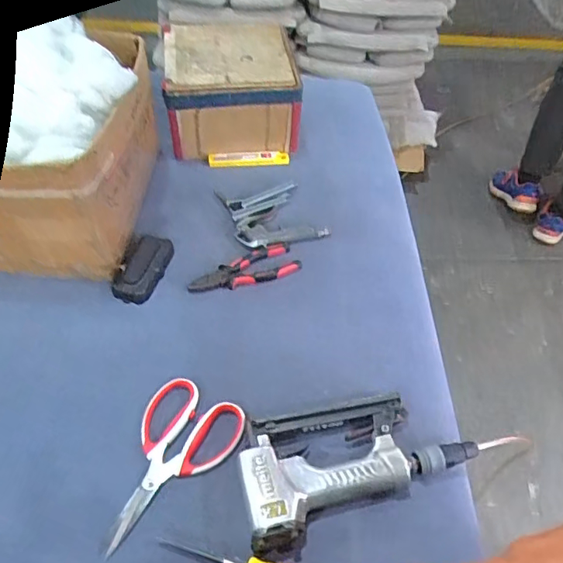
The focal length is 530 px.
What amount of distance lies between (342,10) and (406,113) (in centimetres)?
48.6

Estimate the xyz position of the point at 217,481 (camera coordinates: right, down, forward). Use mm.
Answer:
(-66, 207, 548)

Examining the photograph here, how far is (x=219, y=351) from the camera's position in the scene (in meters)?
0.65

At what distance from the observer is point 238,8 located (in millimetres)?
1602

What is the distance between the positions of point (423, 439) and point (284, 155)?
0.53 meters

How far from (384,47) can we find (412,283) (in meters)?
1.18

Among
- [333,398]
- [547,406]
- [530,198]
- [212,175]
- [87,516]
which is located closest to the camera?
[87,516]

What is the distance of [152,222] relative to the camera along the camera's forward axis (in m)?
0.76

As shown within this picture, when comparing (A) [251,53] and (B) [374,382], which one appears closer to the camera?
(B) [374,382]

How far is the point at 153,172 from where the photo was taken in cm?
82.9

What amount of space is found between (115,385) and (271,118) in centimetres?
49.0

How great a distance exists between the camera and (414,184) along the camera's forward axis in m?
2.10

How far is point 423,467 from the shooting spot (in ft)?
1.84

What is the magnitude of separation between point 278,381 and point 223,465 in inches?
4.82

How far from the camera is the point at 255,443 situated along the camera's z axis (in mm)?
551

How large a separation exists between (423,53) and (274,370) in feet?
4.90

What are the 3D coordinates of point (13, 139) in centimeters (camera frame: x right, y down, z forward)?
(-30.7, -16.2, 60.8)

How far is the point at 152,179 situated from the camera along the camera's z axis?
31.96 inches

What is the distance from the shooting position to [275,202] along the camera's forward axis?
82.1cm

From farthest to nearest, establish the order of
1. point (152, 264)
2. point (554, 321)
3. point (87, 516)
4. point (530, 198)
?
1. point (530, 198)
2. point (554, 321)
3. point (152, 264)
4. point (87, 516)

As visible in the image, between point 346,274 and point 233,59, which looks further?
point 233,59

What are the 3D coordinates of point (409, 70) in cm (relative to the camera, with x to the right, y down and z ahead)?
(43.2, -71.3, 180.0)

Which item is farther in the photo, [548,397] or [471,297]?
[471,297]
